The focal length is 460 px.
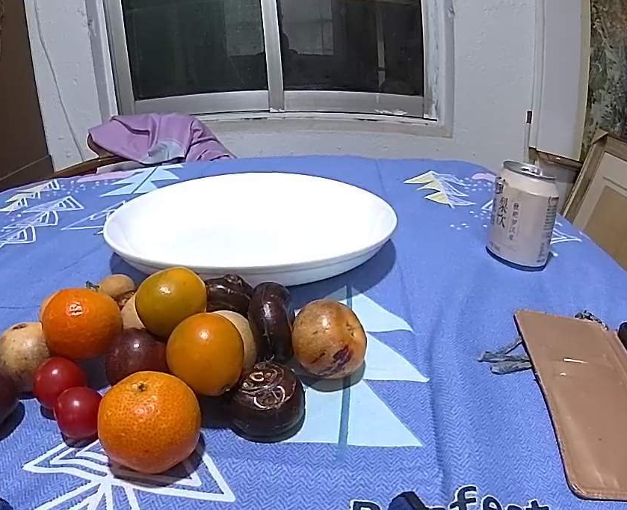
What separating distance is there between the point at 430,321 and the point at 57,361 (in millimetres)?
240

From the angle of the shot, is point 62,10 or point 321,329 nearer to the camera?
point 321,329

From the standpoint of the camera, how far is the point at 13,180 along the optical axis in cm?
120.8

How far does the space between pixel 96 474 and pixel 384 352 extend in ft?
0.586

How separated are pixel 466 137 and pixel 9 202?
136.5 centimetres

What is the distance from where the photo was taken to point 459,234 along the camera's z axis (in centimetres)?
47.7

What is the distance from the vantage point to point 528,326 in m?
0.305

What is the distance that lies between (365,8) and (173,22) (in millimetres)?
661

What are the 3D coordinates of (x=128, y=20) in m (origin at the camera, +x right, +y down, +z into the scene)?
(-0.593, -0.895, 1.436)

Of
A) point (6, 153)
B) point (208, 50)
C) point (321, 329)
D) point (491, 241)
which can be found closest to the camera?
point (321, 329)

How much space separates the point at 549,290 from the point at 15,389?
16.16 inches

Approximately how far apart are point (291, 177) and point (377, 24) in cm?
123.4

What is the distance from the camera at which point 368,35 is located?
58.51 inches

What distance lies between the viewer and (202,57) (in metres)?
1.515

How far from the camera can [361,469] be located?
19.0cm

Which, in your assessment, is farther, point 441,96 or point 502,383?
point 441,96

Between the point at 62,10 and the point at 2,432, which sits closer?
the point at 2,432

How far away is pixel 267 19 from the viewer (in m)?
1.439

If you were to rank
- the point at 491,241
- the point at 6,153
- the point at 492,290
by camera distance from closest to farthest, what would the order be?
the point at 492,290 < the point at 491,241 < the point at 6,153

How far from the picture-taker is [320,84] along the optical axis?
154.6 centimetres

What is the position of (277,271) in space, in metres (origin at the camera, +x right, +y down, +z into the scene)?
(-0.023, 0.011, 0.301)

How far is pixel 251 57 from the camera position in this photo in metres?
1.511

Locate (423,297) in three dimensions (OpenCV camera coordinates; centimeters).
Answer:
(8.4, 2.9, 34.4)
